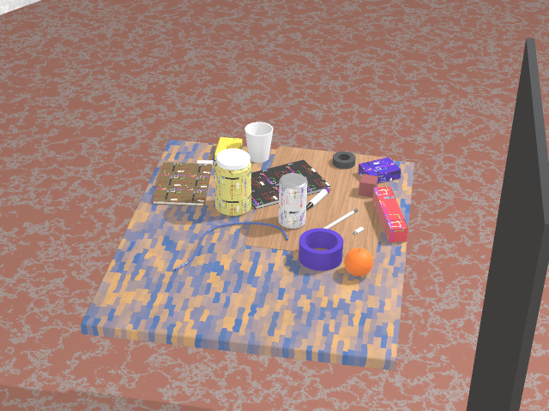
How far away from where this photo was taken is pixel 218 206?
8.473ft

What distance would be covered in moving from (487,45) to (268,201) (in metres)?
3.19

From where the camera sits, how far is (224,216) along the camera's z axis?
2.58 m

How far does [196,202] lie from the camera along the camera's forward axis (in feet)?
8.58

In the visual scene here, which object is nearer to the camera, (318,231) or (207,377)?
(318,231)

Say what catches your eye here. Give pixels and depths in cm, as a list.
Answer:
- can (292, 200): 249.1 cm

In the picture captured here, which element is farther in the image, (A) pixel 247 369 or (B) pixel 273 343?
(A) pixel 247 369

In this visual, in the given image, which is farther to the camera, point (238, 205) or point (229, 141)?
point (229, 141)

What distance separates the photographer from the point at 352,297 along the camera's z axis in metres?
2.33

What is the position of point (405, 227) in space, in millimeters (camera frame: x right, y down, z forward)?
(306, 51, 2485)

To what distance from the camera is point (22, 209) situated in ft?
13.66

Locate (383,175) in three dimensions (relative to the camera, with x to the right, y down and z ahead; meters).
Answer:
(0.276, -0.078, 2.707)

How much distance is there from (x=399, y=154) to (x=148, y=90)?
1.26 metres

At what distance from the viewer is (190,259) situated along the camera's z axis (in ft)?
7.94

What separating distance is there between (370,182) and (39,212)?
6.225ft

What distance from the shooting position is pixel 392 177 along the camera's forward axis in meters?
2.73

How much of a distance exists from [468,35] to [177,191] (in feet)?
10.89

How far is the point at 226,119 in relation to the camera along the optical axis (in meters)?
4.80
